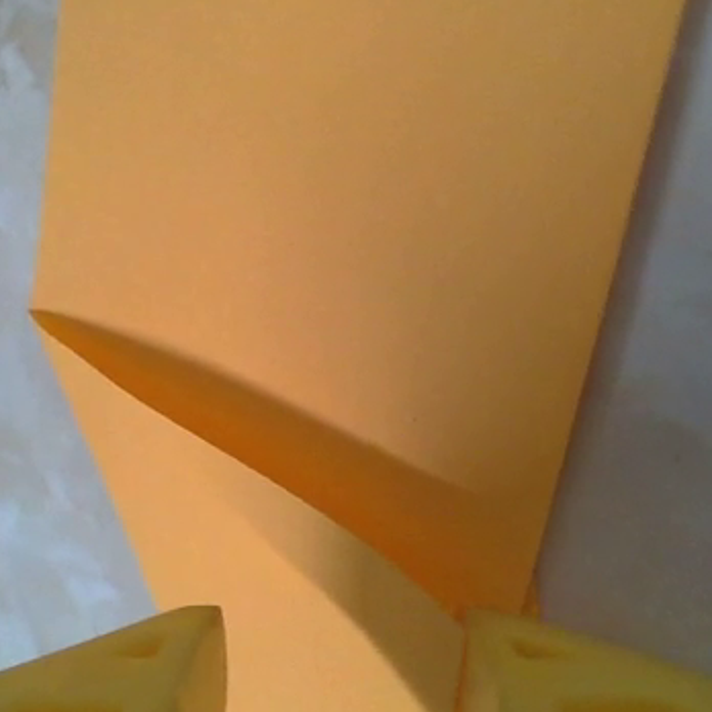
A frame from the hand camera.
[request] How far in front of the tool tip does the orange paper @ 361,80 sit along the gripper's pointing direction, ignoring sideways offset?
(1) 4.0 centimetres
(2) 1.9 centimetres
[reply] (1) 4.0 centimetres
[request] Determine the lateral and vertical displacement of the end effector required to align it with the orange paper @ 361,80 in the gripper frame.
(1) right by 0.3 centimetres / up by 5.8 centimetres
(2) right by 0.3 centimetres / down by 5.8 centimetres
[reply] (1) right by 0.3 centimetres / up by 5.8 centimetres
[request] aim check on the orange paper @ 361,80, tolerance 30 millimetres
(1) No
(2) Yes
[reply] (1) No
